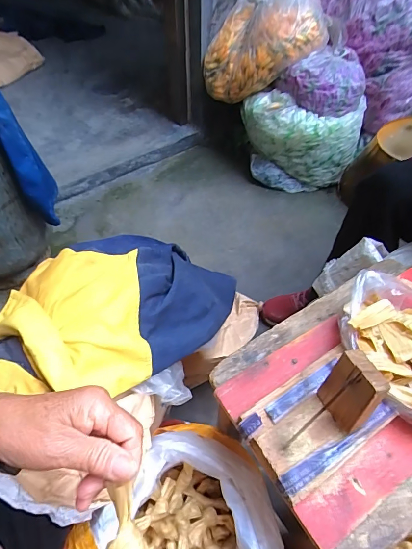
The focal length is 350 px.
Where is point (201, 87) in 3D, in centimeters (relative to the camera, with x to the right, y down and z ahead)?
(-1.6, -73.4, 138.3)

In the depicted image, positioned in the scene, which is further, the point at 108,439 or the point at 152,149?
the point at 152,149

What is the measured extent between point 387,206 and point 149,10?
229.4cm

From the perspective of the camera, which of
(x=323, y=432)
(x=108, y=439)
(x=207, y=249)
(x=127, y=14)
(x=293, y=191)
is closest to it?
(x=108, y=439)

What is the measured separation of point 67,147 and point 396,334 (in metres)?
1.36

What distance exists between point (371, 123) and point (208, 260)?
0.86 m

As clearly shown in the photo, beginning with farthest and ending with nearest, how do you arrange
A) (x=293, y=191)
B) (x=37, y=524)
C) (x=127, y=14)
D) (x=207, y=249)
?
(x=127, y=14)
(x=293, y=191)
(x=207, y=249)
(x=37, y=524)

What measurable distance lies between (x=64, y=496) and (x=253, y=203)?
1082 mm

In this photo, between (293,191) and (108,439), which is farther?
(293,191)

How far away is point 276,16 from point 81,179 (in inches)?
32.30

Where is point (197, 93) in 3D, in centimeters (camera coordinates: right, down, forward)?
(-3.4, -72.1, 140.8)

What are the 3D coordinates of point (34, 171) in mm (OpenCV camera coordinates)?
(-392, -236, 806)

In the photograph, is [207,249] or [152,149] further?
[152,149]

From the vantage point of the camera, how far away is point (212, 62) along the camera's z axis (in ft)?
4.07

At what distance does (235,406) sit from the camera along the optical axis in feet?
1.24

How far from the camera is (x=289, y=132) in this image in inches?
46.31

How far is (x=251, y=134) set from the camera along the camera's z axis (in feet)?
4.17

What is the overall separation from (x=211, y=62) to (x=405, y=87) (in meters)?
0.69

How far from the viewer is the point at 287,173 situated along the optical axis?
4.294 ft

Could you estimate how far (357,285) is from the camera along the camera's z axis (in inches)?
16.20

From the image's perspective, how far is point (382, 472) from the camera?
0.34 metres

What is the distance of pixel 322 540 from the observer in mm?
302

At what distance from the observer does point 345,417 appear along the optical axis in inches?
13.12
